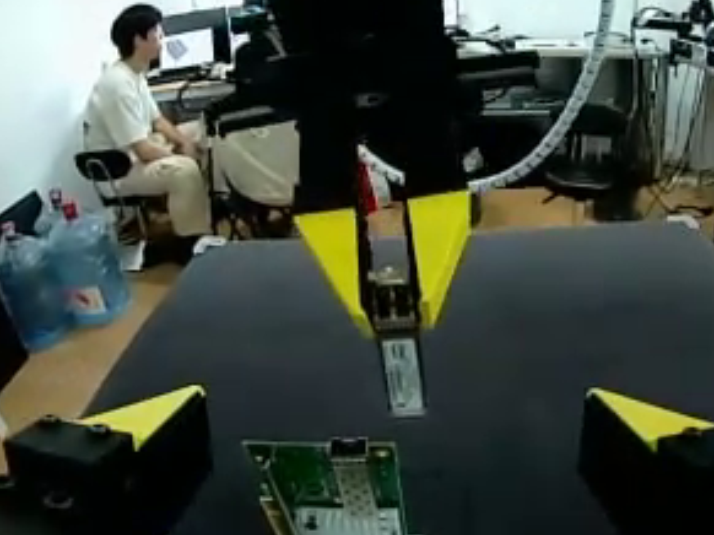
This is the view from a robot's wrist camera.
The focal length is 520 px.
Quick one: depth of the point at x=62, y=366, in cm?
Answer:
Around 167.9 cm.
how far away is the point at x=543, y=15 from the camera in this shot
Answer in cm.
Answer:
The depth is 247.3 cm.
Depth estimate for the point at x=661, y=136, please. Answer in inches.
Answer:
92.5 in.
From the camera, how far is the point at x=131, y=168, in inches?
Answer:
Approximately 77.6 in.
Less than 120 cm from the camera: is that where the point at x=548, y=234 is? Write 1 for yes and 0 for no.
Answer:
1
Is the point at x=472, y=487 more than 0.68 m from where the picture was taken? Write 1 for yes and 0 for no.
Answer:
0
